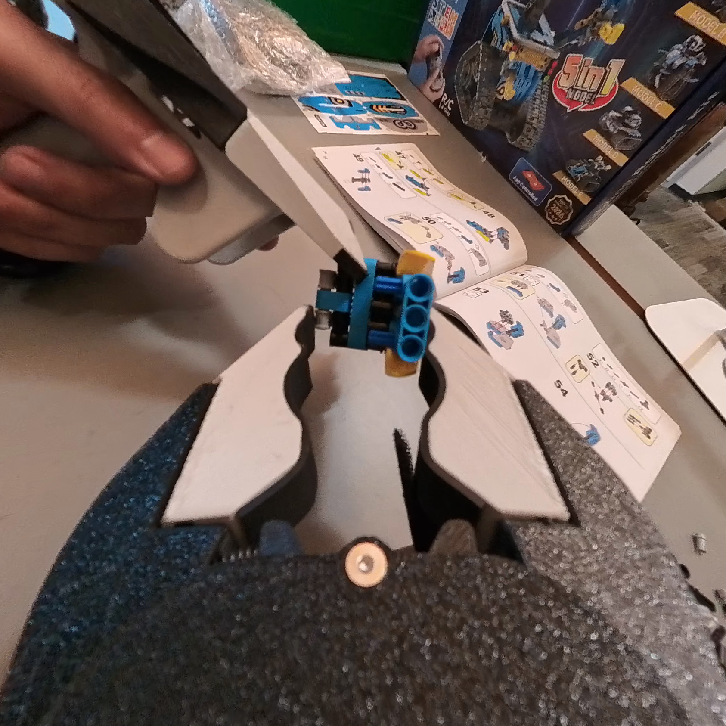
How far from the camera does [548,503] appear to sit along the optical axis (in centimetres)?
6.5

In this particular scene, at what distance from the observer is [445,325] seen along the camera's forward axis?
0.380ft

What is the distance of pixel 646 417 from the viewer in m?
0.266

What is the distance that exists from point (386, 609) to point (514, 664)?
1.6cm

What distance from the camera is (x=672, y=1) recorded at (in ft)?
0.760

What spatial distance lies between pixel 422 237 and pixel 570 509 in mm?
232

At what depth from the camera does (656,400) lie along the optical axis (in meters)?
0.283

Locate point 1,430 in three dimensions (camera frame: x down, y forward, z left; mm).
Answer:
(26, 144, 144)

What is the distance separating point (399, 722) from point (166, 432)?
6.7 cm

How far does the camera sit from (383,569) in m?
0.054

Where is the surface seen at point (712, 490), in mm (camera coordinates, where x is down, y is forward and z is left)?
(90, 252, -254)

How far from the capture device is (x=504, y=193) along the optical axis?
0.380 meters

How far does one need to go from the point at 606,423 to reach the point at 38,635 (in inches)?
11.68

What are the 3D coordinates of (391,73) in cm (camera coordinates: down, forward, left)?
(-39.7, 44.7, -3.9)

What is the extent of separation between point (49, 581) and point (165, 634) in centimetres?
2.5

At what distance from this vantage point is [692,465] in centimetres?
25.9

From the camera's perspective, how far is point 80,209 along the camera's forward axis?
13.2cm

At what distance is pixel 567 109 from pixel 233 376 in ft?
1.327
